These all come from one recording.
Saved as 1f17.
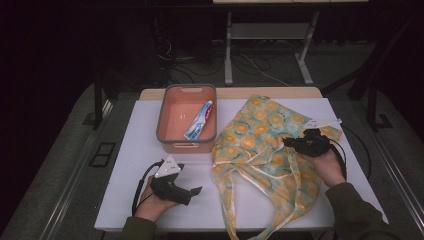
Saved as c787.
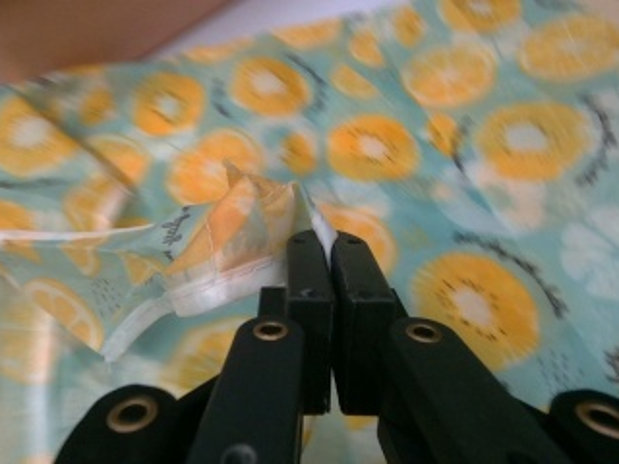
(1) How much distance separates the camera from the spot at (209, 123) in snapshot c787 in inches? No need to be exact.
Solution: about 9 inches
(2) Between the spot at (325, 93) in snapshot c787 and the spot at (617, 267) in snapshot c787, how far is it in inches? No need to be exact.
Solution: about 6 inches
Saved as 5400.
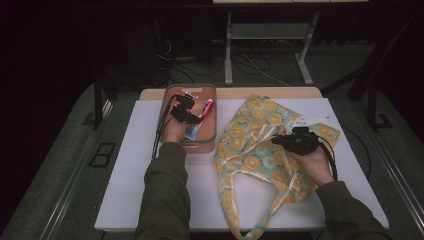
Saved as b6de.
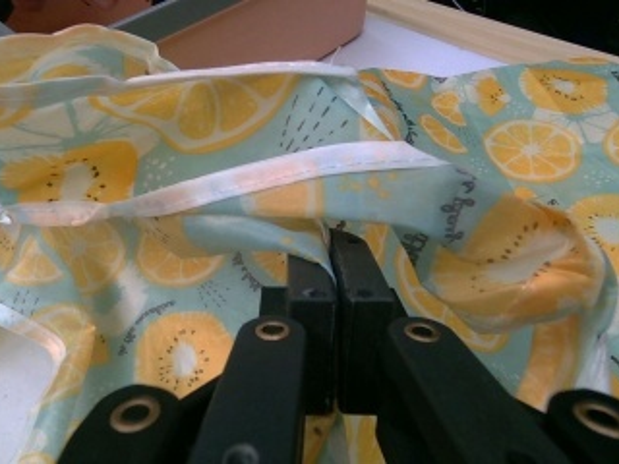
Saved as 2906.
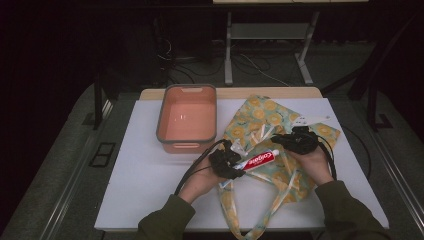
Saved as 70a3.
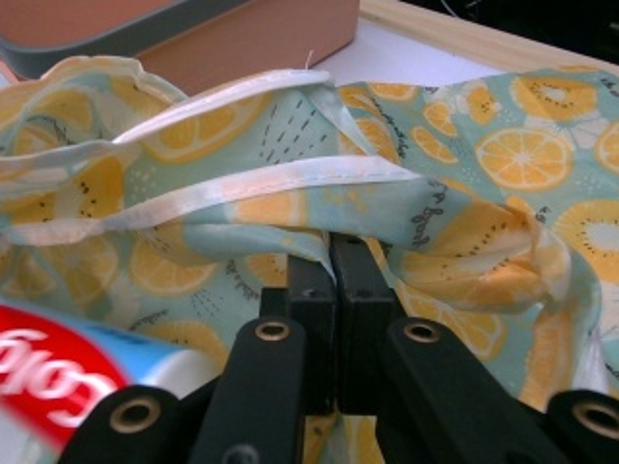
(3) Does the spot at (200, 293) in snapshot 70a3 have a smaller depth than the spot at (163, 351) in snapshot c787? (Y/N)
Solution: N
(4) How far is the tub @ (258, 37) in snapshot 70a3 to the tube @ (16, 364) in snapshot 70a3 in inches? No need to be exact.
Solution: about 10 inches
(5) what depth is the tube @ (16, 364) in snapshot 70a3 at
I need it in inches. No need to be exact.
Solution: about 3 inches
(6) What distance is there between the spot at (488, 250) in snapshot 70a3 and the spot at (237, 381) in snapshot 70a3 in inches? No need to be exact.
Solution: about 4 inches
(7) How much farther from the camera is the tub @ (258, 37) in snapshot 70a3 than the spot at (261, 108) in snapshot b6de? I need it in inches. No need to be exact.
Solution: 5 inches
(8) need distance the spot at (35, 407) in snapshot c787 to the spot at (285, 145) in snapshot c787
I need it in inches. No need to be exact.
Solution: about 6 inches
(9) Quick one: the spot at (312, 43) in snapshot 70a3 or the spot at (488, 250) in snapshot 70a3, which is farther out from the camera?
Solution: the spot at (312, 43) in snapshot 70a3
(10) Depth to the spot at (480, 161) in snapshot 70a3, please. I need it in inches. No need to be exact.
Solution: about 10 inches
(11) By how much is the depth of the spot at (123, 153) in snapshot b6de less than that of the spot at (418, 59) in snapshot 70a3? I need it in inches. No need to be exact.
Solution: 7 inches
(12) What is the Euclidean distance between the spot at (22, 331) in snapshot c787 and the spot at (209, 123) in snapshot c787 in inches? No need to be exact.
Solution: about 5 inches
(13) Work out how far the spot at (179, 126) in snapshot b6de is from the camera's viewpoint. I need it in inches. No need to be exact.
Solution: about 6 inches
